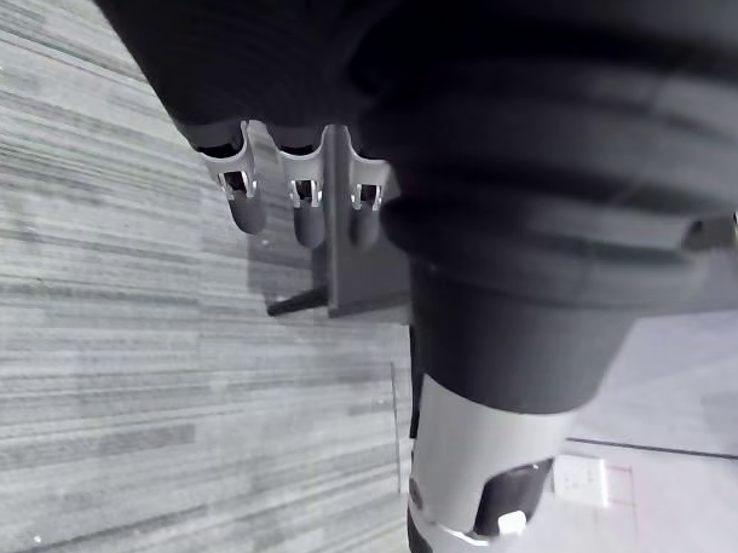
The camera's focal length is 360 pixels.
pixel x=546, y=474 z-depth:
7.5 cm
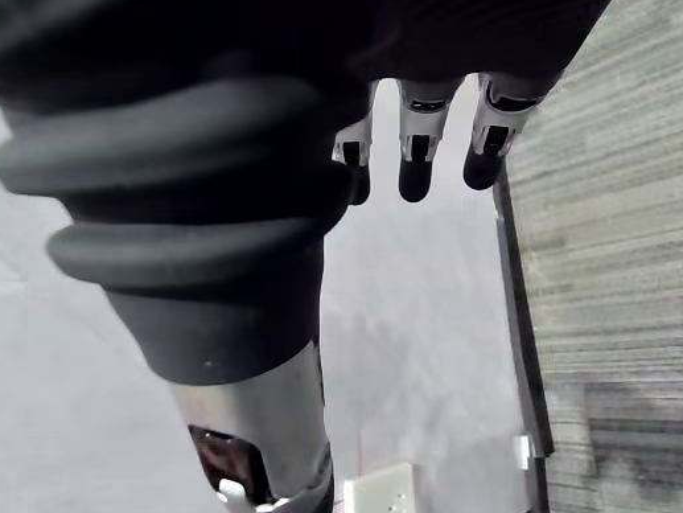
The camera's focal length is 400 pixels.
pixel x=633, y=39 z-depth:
57.1 cm
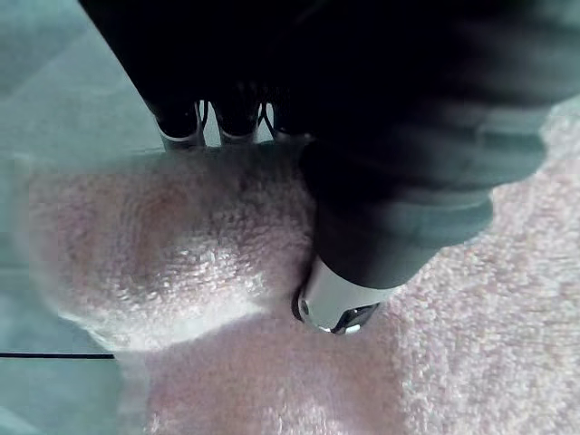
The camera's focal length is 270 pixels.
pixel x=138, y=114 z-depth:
15.5 cm
